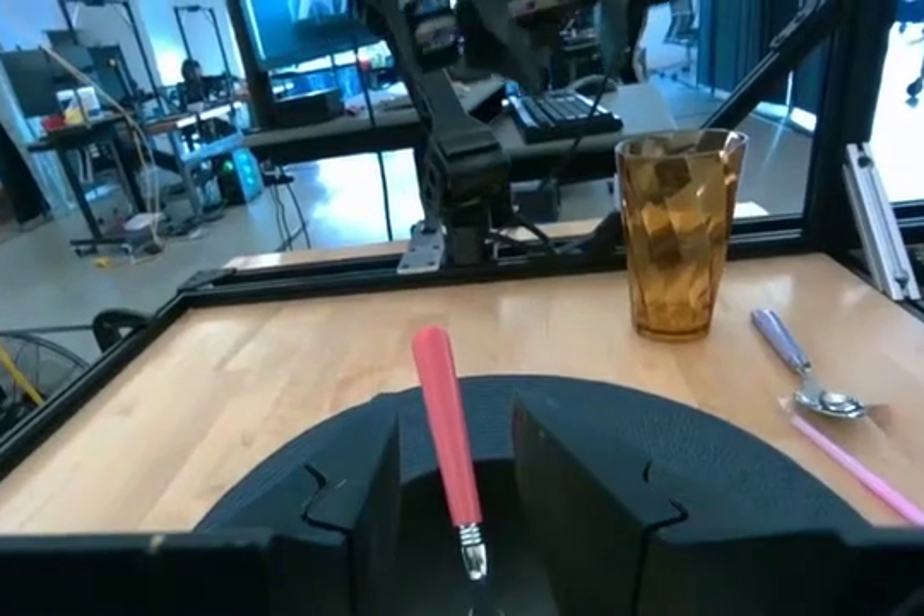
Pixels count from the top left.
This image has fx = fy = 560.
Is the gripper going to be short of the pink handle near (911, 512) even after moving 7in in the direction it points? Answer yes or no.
no
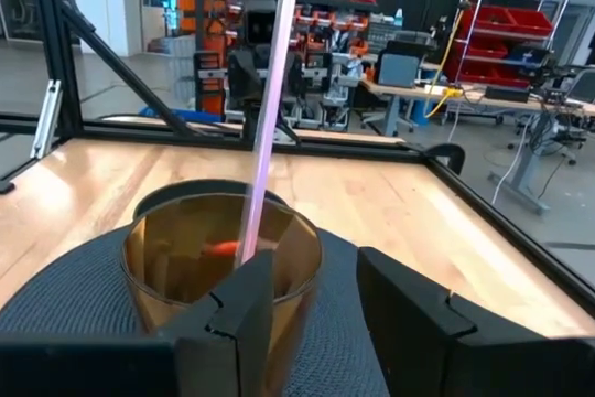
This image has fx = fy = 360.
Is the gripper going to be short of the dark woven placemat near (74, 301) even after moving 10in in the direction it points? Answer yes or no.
no
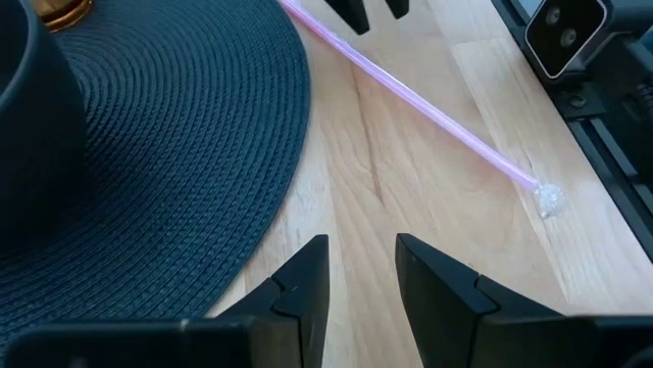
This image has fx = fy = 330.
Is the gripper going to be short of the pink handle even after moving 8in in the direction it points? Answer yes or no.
no
